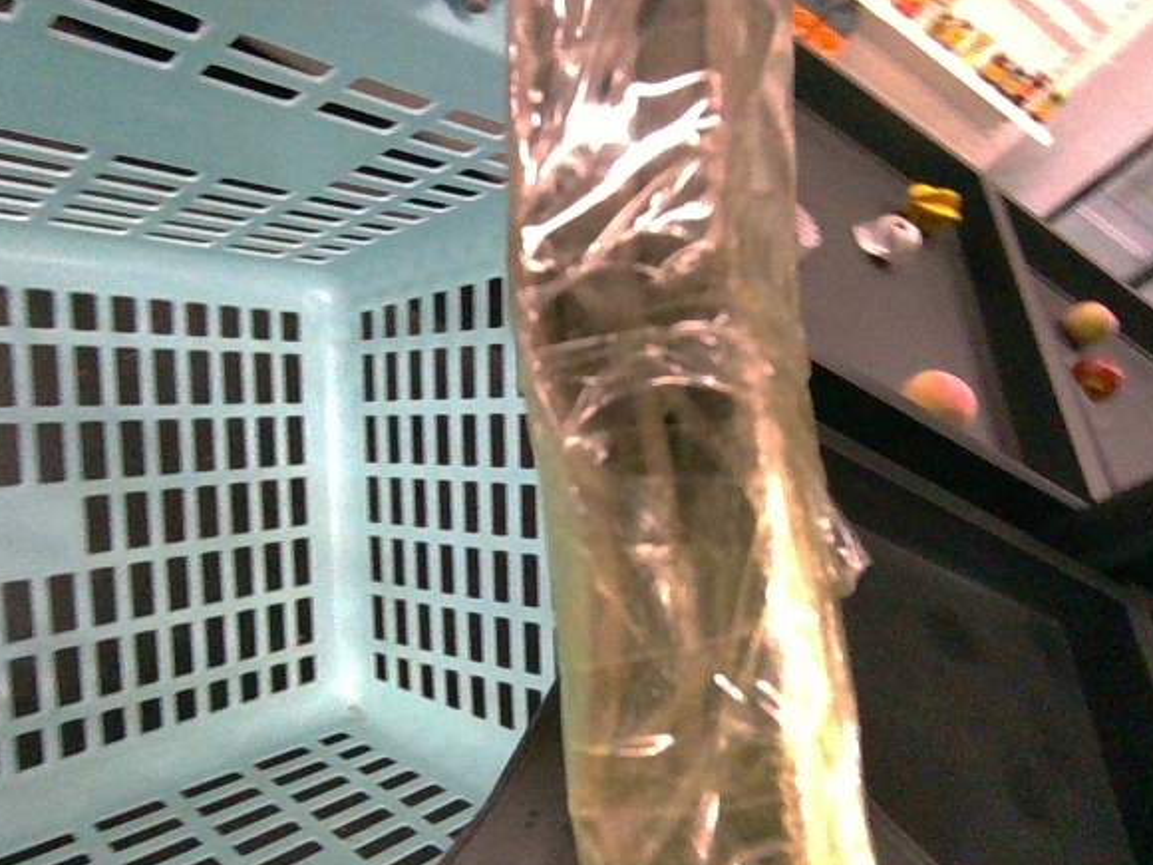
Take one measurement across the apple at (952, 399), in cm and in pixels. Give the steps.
Real span ≈ 8.8 cm
Edges: (913, 376), (976, 414)
Span in pixels = √((976 - 913)² + (414 - 376)²) = 74 px
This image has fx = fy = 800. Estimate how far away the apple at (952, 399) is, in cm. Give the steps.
Distance = focal length × real span / span in pixels = 800 × 8.8 / 74 = 95.1 cm
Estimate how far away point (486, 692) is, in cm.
32.0
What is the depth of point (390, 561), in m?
0.35
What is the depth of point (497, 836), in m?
0.06
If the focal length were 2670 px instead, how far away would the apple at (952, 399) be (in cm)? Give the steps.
Distance = focal length × real span / span in pixels = 2670 × 8.8 / 74 = 317.5 cm
